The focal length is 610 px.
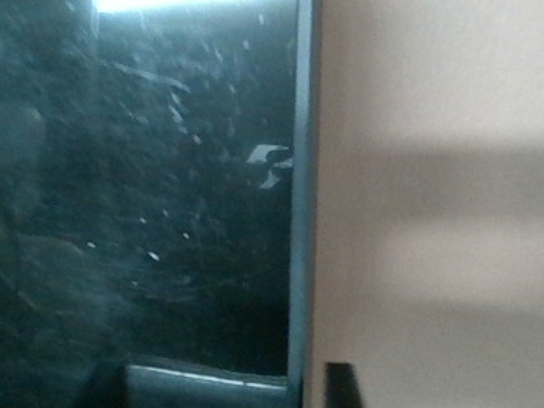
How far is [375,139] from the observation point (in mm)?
232

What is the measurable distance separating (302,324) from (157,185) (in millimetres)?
122

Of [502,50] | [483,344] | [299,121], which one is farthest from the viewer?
[483,344]

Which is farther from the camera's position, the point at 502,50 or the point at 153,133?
the point at 153,133

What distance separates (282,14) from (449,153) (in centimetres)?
8.2

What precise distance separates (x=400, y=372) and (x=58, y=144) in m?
0.17

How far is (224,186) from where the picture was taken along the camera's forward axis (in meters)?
0.24

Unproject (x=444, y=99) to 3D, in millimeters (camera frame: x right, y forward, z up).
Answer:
(64, 224, 39)

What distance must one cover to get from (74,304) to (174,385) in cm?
5.7

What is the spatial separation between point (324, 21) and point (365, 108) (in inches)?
1.44

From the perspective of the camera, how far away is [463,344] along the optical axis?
24.4 centimetres

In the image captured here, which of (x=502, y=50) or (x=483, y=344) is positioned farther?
(x=483, y=344)

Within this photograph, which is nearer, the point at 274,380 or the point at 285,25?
the point at 285,25

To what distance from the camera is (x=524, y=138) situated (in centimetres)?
22.2

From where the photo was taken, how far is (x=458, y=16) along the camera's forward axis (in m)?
0.22

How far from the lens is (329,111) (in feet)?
0.77

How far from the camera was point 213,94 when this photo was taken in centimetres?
23.7

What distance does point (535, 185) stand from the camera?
8.86 inches

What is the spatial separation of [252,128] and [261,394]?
11.2cm

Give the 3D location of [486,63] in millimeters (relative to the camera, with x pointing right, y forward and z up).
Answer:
(79, 219, 52)

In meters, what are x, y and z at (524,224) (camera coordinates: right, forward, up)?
(0.095, 0.229, -0.008)

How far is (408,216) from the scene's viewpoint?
9.31 inches

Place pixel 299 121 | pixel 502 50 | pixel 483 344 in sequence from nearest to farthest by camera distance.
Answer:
pixel 299 121 < pixel 502 50 < pixel 483 344
